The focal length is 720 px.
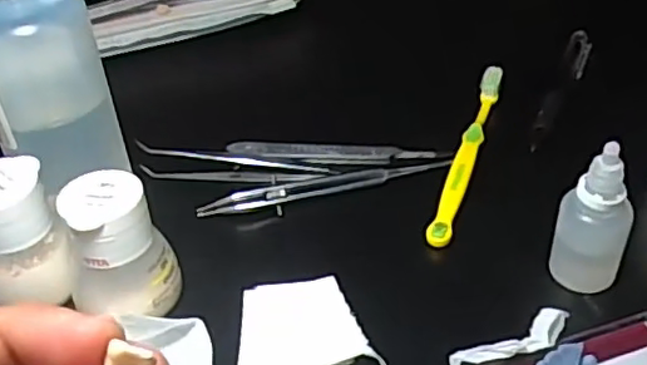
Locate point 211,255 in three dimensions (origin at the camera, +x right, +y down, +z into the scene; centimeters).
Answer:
(-5.8, 3.8, 37.4)

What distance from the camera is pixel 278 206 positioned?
15.49 inches

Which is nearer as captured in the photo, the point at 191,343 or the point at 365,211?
the point at 191,343

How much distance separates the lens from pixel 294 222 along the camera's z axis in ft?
1.268

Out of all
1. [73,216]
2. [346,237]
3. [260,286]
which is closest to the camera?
[73,216]

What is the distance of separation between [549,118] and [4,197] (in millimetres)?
303

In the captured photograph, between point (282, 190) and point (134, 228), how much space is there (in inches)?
3.96

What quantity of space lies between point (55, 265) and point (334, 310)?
133 mm

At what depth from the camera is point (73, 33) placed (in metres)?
0.349

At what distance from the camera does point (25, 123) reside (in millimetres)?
348

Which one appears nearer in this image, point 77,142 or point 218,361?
point 218,361

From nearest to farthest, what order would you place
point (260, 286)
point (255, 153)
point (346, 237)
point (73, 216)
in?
point (73, 216) < point (260, 286) < point (346, 237) < point (255, 153)

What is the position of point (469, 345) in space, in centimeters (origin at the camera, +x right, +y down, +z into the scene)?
(6.4, 7.2, 31.9)

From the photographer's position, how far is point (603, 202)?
31.1 cm

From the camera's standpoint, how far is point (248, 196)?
0.392m

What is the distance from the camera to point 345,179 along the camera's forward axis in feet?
1.329

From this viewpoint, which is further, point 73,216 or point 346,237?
point 346,237

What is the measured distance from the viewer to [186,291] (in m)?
0.352

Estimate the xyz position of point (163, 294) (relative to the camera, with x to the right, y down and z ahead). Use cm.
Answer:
(-7.4, 5.2, 33.4)

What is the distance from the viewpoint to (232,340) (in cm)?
32.6

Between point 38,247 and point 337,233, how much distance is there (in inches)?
5.80

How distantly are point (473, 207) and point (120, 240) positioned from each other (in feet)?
0.603

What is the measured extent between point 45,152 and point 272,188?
117 mm
